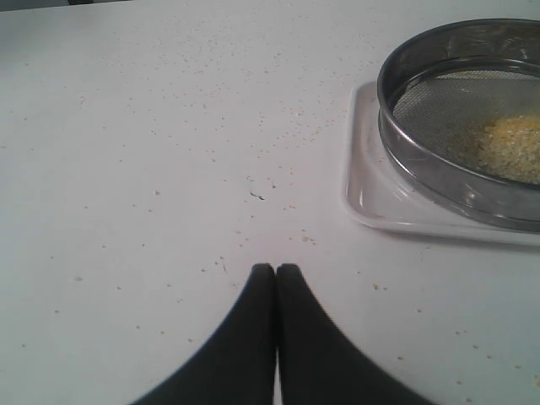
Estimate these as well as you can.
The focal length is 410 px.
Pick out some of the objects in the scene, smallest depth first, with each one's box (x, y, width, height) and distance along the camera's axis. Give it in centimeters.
1. white plastic tray: [343, 83, 197, 163]; 31.8 cm
2. round dark metal sieve: [377, 19, 163, 212]; 39.8 cm

